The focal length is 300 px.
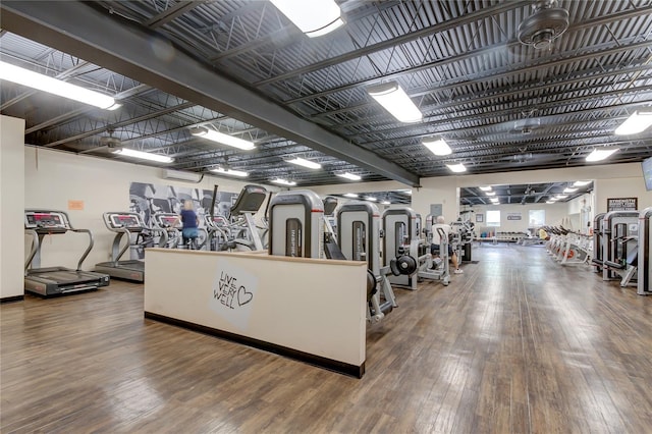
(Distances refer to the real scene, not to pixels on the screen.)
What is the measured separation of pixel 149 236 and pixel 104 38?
5.92 metres

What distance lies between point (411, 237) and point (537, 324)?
2400 millimetres

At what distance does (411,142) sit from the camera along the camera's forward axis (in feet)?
23.6

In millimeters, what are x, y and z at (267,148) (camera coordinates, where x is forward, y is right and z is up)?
(7633, -1468, 1723)

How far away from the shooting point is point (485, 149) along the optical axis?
777 centimetres

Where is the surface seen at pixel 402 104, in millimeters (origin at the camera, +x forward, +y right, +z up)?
(4031, 1018, 1490)

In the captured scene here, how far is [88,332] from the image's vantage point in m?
3.42

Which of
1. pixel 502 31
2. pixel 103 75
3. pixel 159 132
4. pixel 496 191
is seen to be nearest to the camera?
pixel 502 31

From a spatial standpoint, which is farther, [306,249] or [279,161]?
[279,161]

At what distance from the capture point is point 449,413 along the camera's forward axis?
2014 millimetres

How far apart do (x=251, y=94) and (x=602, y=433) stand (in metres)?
4.77

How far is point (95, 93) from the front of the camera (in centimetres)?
377

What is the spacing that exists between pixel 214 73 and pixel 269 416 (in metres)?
3.69

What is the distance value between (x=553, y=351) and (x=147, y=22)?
507 centimetres

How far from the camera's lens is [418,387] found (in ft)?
7.63

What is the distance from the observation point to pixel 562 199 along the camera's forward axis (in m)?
18.5

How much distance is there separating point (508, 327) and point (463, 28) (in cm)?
340

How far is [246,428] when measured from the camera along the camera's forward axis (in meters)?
1.85

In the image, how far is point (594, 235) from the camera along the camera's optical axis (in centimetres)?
803

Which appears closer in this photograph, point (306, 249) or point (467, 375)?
point (467, 375)

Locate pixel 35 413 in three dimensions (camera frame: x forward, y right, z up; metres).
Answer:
(1.98, -1.89, -1.27)

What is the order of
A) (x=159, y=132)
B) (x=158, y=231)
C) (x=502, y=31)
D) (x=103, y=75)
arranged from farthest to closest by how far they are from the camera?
1. (x=158, y=231)
2. (x=159, y=132)
3. (x=103, y=75)
4. (x=502, y=31)

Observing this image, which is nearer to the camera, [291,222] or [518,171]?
[291,222]
